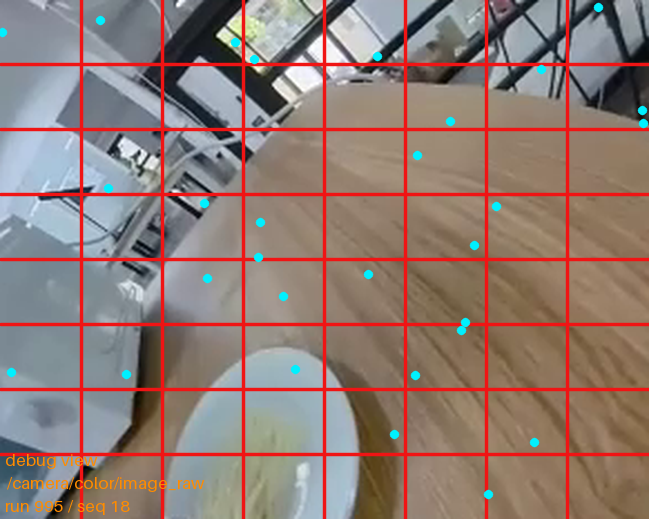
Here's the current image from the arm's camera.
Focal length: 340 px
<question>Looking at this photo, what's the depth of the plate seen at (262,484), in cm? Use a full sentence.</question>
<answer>In camera coordinates, the plate seen at (262,484) has a depth of 14.3 centimeters.</answer>
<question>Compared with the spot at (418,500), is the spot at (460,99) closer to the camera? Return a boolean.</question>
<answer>False</answer>
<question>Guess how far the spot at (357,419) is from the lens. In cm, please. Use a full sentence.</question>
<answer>In this image, the depth of the spot at (357,419) is roughly 14.5 centimeters.</answer>
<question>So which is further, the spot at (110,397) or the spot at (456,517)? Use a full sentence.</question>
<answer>As for the spot at (110,397) and the spot at (456,517), the farther away is the spot at (110,397).</answer>
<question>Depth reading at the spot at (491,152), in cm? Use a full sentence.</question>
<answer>In this image, the depth of the spot at (491,152) is roughly 20.3 centimeters.</answer>
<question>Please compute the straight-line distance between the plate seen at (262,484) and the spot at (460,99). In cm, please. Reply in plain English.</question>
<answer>Straight-line distance, the plate seen at (262,484) to the spot at (460,99): 29.4 centimeters.</answer>
